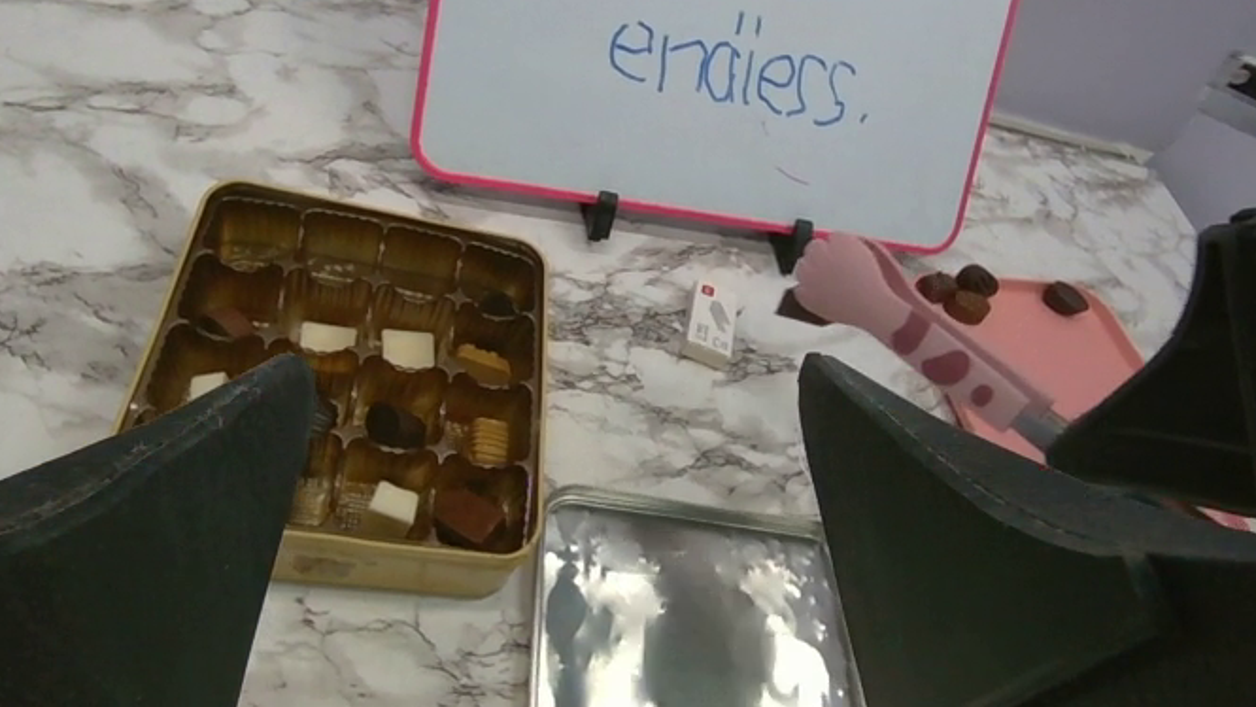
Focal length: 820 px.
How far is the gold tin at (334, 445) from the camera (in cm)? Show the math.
Real size ≈ 18.8 cm
Edge pixels: (305, 581), (385, 211)
Apparent size = √((385 - 305)² + (581 - 211)²) = 379 px
Distance from the camera = focal length · real size / apparent size = 820 · 18.8 / 379 = 40.7 cm
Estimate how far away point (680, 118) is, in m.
0.550
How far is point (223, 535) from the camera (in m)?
0.111
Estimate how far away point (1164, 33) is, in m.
0.817
